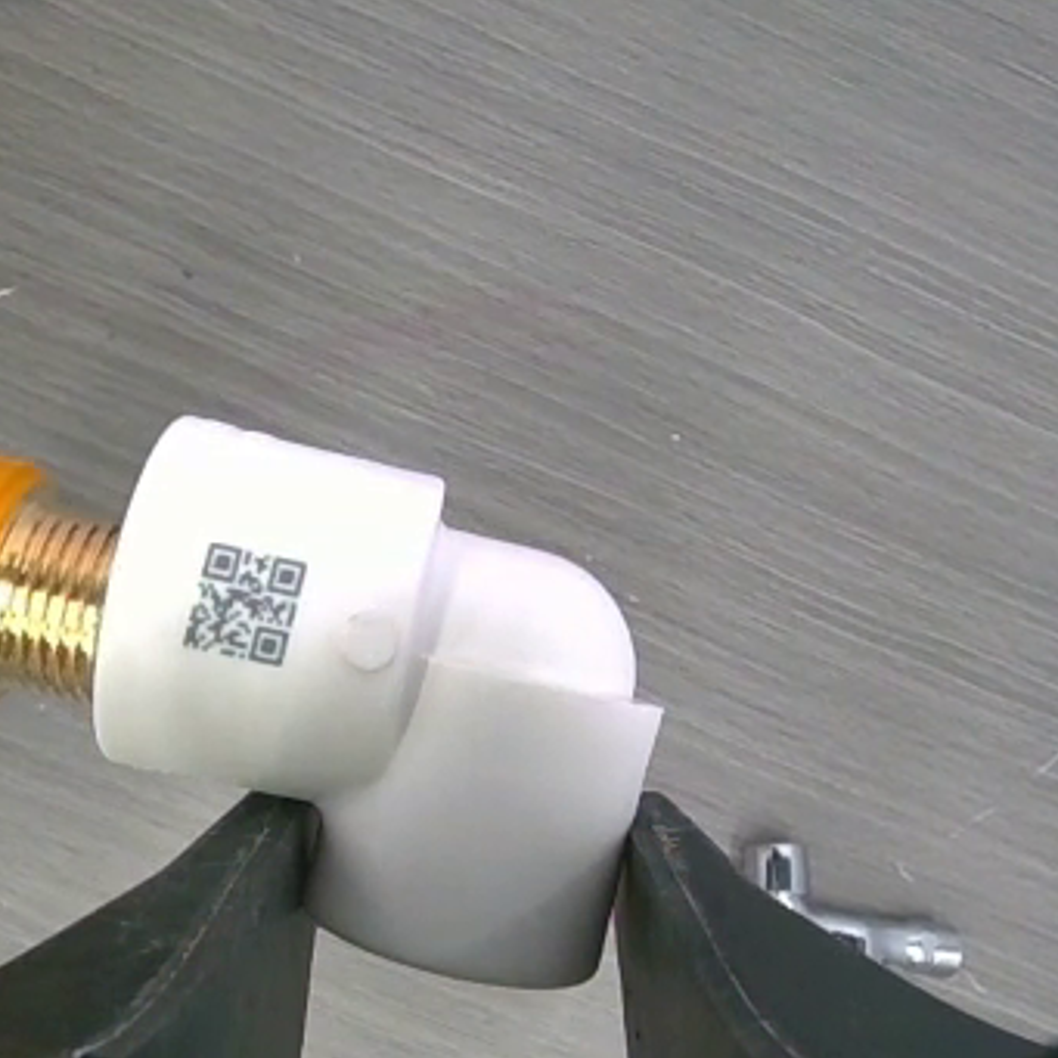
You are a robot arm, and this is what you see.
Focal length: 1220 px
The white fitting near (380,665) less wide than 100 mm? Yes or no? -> yes
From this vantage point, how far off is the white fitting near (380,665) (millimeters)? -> Roughly 117 mm.
